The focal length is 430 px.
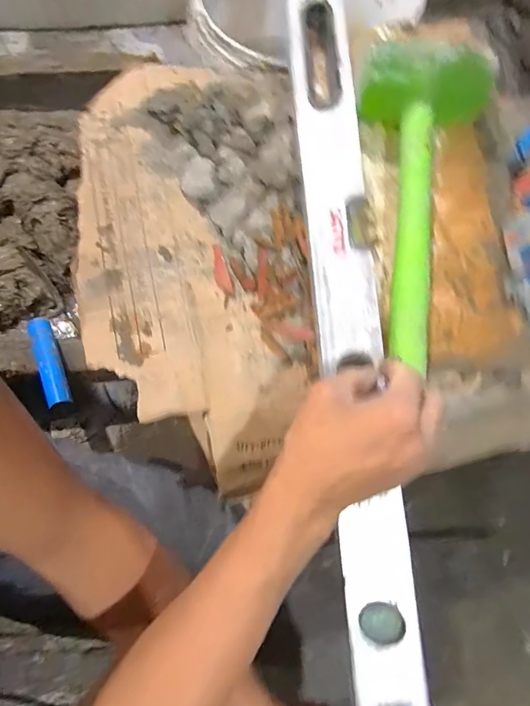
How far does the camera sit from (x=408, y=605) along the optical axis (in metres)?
0.354

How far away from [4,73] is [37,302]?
43.6 cm

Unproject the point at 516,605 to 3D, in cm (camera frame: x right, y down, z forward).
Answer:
(36.6, 38.1, 68.1)

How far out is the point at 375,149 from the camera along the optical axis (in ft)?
1.427

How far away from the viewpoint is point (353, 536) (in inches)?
13.79

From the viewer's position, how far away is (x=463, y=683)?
2.055 ft

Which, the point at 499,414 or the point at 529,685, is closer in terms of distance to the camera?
the point at 499,414

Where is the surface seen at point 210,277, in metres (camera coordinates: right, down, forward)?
(-0.057, -0.071, 0.407)

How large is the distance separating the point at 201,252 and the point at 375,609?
1.119 feet

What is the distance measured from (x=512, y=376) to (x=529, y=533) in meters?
0.425

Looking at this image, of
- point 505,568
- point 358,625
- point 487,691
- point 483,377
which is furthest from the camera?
point 505,568

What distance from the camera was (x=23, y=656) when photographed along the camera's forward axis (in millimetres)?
561

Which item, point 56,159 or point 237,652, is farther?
point 56,159

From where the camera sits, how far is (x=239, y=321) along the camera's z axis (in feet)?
1.316

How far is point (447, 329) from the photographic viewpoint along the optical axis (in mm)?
409

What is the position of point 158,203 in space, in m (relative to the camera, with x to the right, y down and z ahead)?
(-0.109, -0.145, 0.413)

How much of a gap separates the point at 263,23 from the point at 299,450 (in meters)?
0.722

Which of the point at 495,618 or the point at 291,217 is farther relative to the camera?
the point at 495,618

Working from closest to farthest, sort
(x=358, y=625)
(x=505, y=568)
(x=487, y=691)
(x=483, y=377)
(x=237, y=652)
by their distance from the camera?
(x=237, y=652) < (x=358, y=625) < (x=483, y=377) < (x=487, y=691) < (x=505, y=568)

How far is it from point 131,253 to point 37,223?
397 millimetres

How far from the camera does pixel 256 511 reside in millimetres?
279

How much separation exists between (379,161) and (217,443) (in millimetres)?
309

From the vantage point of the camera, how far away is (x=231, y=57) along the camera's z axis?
0.557 m
